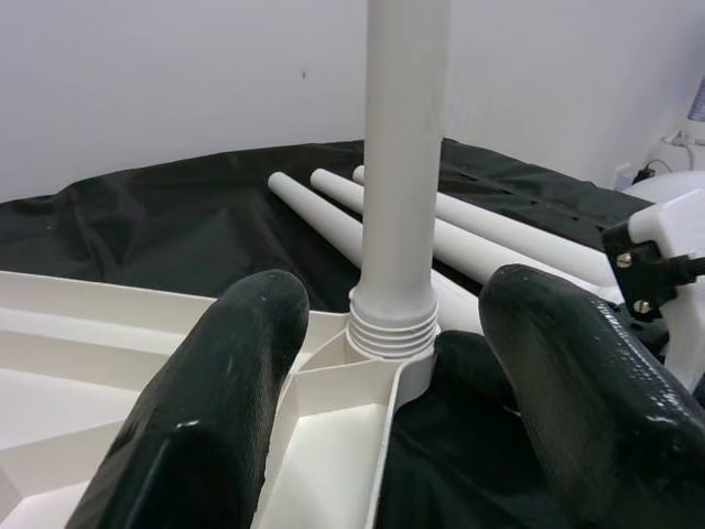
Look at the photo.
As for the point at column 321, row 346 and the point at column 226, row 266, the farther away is the point at column 226, row 266.
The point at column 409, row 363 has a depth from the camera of 25.4 cm.
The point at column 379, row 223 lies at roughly 23.7 cm from the camera.
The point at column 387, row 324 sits 24.8 cm from the camera.
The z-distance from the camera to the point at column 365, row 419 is 25.9 cm.
